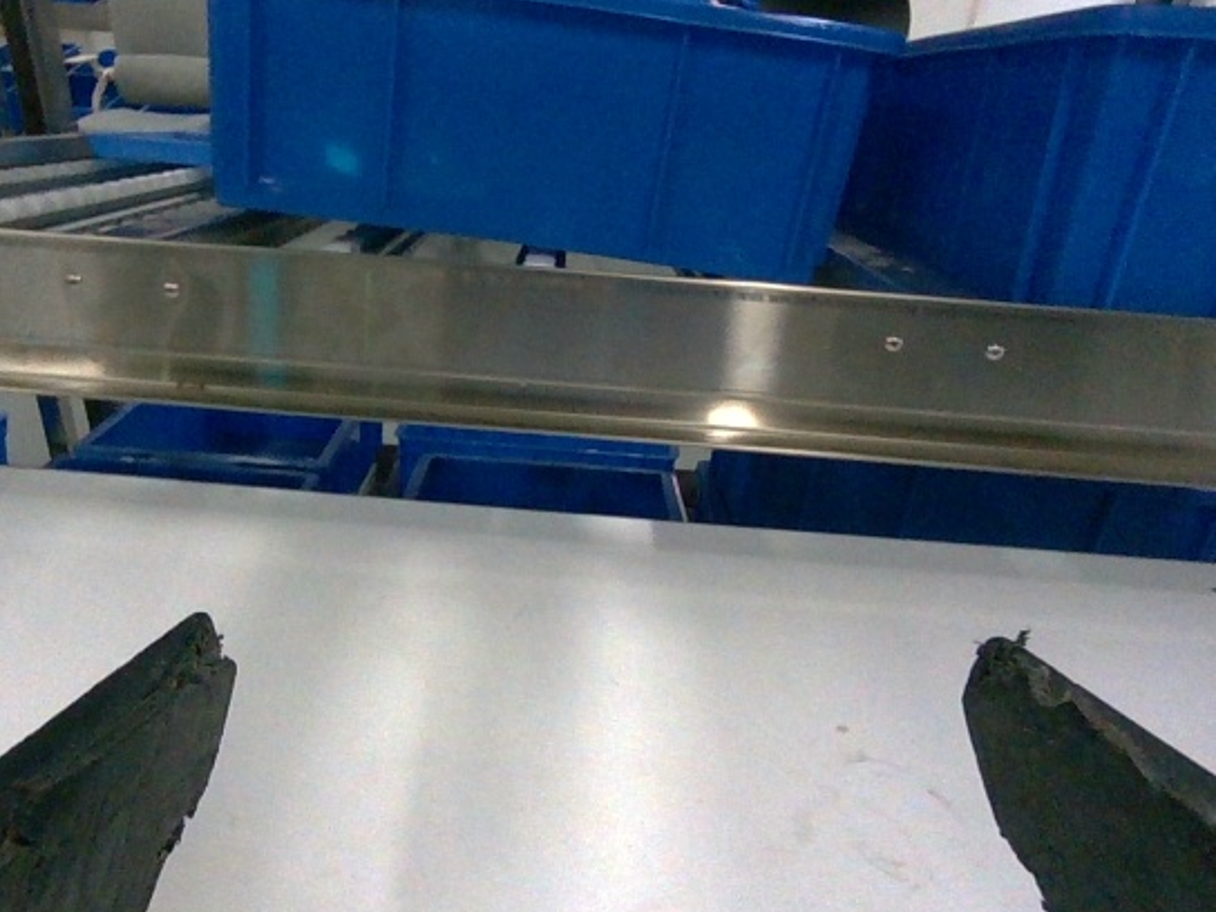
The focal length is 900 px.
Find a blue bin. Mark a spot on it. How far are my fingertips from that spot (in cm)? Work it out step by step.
Where the fingertips would meet: pixel (597, 651), depth ≈ 10.1 cm
Blue bin: pixel (696, 155), depth ≈ 59.9 cm
Ahead = object depth - fingertip depth = 59.9 - 10.1 = 49.8 cm
Right of the fingertips ≈ 11.0 cm
Down from the fingertips ≈ -21.8 cm
Total distance = √(ahead² + right² + down²) = √(49.8² + 11.0² + (-21.8)²) = 55.5 cm
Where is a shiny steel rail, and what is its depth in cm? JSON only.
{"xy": [895, 378], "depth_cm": 49.9}
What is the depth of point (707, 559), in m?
0.578
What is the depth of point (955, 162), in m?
0.605
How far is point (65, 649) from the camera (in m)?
0.469
